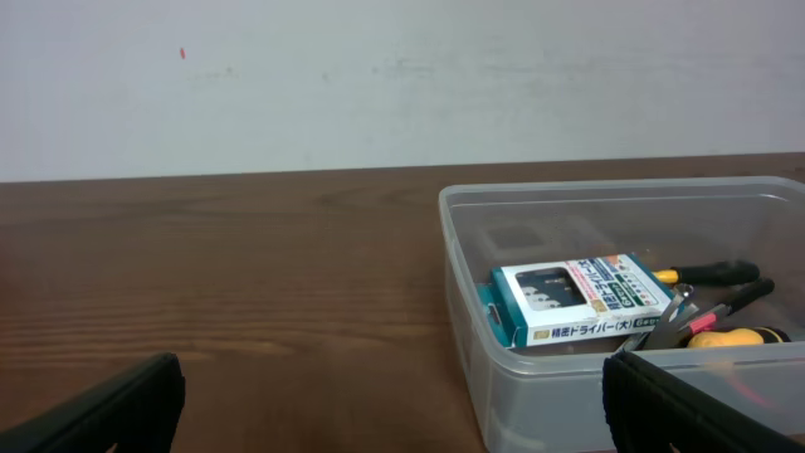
The gap between the jaw tips and the container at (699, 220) is about 16 inches.
